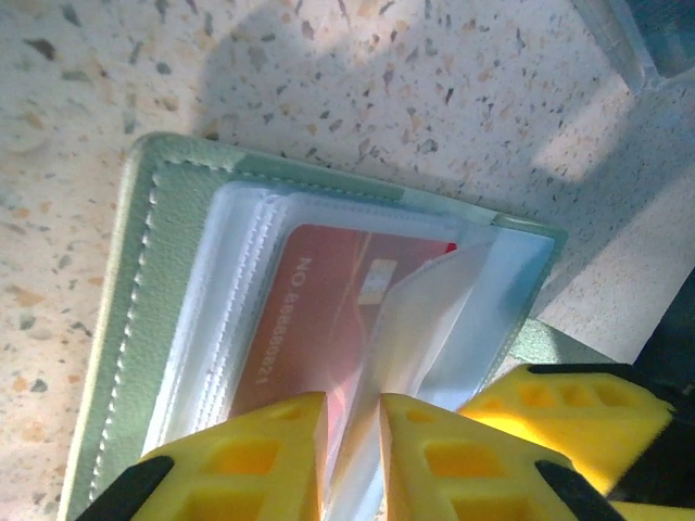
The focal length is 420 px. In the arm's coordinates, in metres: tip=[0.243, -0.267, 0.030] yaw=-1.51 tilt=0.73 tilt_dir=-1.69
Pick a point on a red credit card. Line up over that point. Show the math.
Red credit card: pixel (337, 274)
Going straight down, the gripper lands at: (331, 393)
Offset right in the picture ~ 0.003 m
Offset up in the picture ~ 0.033 m
Picture right, in the arm's axes = (cos(yaw), sin(yaw)) = (cos(-1.51), sin(-1.51)) = (0.061, -0.998)
Picture up, in the arm's axes = (-sin(yaw), cos(yaw)) = (0.998, 0.061)
Move = offset right * picture right + offset up * picture up = 0.003 * (0.061, -0.998) + 0.033 * (0.998, 0.061) = (0.033, -0.001) m
New position = tip + move = (0.243, -0.267) + (0.033, -0.001) = (0.276, -0.268) m
Distance to move = sqrt(0.033**2 + (-0.001)**2) = 0.033 m
Lined up to begin with (within 0.02 m)? 0.033 >= 0.02, so no
